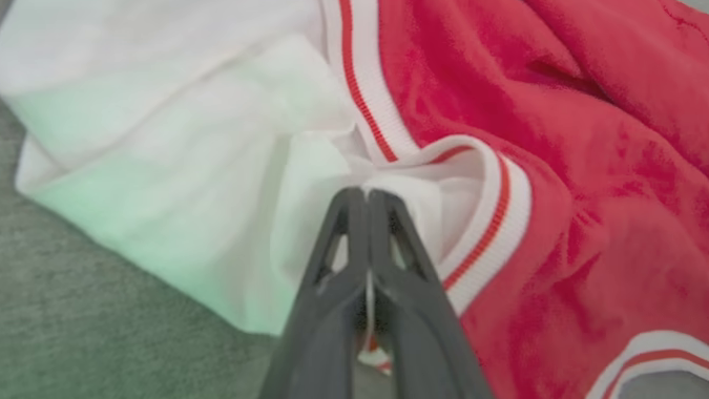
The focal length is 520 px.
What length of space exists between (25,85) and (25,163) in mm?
15

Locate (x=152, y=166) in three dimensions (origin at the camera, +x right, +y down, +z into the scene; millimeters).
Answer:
(-39, -6, 101)

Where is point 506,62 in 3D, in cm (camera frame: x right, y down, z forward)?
(5.2, -4.7, 17.3)

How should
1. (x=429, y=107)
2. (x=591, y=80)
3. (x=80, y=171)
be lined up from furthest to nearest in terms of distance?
(x=591, y=80), (x=429, y=107), (x=80, y=171)

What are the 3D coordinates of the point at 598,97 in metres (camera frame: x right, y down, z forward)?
(0.101, -0.042, 0.208)

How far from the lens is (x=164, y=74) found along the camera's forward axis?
4.17 inches

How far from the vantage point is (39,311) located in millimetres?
98

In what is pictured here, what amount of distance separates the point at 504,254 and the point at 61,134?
9.1 centimetres

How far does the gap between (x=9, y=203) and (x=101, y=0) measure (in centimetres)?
4.4

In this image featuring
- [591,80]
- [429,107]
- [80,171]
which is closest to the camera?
[80,171]

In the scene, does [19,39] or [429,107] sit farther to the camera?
[429,107]

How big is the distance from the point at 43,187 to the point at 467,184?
0.083 m

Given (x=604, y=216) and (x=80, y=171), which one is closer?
(x=80, y=171)

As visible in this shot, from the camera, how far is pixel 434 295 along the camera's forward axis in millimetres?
75

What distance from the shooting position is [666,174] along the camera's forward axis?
207 millimetres

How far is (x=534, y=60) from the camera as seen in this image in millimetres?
181

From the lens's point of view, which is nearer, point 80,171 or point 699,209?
point 80,171

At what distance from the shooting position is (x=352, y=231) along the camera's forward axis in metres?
0.088

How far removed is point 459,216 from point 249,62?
0.191 feet

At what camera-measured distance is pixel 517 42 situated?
0.173 meters

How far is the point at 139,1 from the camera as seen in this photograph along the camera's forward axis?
0.108 m

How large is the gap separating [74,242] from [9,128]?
0.083 feet

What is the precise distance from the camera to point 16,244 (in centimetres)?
9.8
